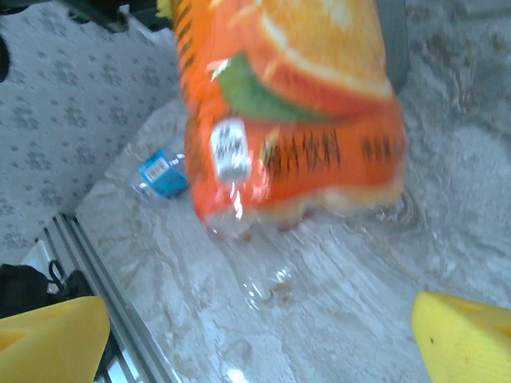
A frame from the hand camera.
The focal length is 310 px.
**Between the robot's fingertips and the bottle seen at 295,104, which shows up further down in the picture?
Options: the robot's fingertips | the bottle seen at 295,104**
the robot's fingertips

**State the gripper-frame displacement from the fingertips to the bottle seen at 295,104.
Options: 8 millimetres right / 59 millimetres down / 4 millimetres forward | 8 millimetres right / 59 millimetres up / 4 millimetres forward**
8 millimetres right / 59 millimetres up / 4 millimetres forward

